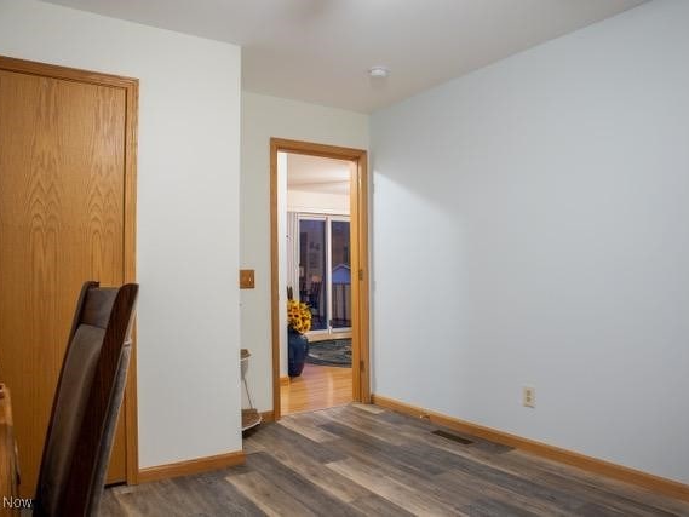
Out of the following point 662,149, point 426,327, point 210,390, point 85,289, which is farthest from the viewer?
point 426,327

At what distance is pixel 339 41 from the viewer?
9.58ft

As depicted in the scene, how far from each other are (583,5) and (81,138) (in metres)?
2.60

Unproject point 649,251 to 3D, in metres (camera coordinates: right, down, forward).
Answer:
(1.50, -0.04, 2.47)

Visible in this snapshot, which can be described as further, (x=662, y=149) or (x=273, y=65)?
(x=273, y=65)

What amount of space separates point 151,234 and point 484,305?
208 cm

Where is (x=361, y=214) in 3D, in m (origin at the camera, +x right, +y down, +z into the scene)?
(0.14, -0.37, 4.29)

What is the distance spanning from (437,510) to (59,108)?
2.64m

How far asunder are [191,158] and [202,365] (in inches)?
45.6

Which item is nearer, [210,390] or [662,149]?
[662,149]

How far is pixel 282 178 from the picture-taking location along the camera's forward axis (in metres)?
5.17

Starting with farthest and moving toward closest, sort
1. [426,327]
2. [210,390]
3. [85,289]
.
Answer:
1. [426,327]
2. [210,390]
3. [85,289]

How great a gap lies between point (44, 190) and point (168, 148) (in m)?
0.64

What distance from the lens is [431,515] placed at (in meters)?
2.24

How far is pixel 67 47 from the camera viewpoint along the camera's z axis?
2552 millimetres

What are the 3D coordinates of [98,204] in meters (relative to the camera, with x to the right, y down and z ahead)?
(-1.26, -0.28, 2.62)

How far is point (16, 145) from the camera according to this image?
244 cm

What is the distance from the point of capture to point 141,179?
272 centimetres

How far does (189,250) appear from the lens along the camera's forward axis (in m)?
2.82

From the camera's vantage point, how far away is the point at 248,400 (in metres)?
3.68

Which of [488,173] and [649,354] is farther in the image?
[488,173]

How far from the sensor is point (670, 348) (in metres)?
2.40

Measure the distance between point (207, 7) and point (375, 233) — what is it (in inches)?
87.2
